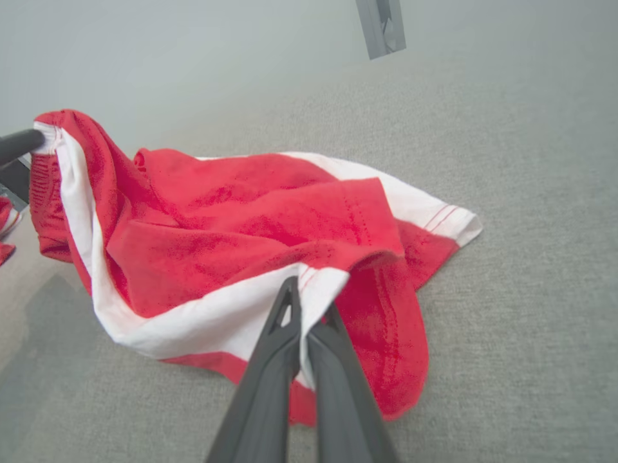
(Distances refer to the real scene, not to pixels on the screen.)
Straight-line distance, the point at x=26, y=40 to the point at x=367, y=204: 90.1 centimeters.
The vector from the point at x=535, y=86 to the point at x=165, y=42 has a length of 68.4 centimeters.
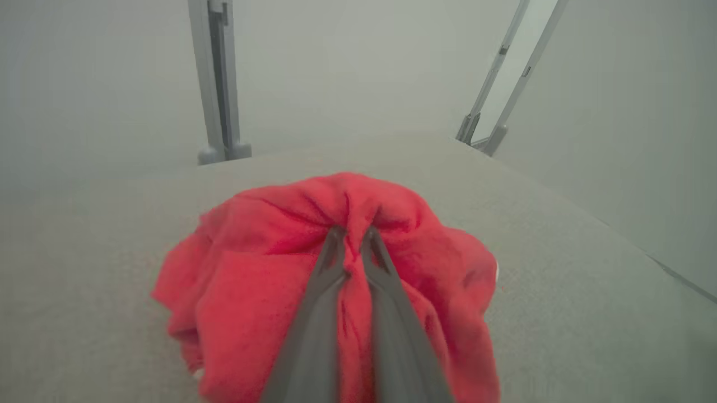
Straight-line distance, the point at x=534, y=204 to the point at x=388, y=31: 56.6 centimeters.
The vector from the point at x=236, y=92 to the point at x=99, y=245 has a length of 45.3 centimeters.
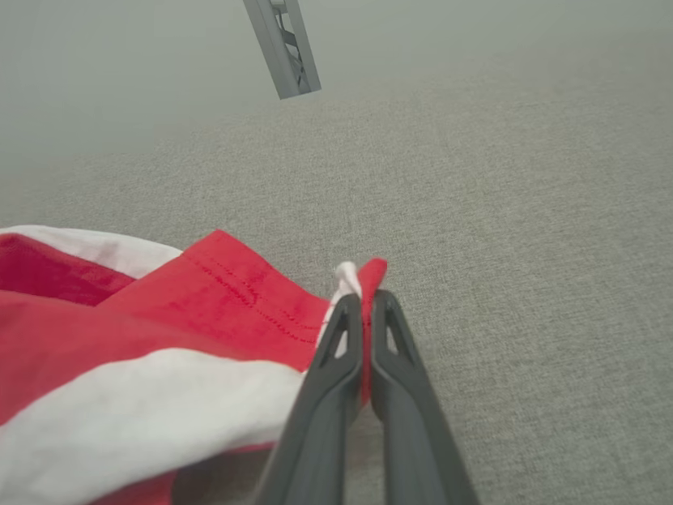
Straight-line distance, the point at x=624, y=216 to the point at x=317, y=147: 18.7 centimeters.
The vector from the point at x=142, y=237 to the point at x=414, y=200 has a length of 16.3 centimeters.
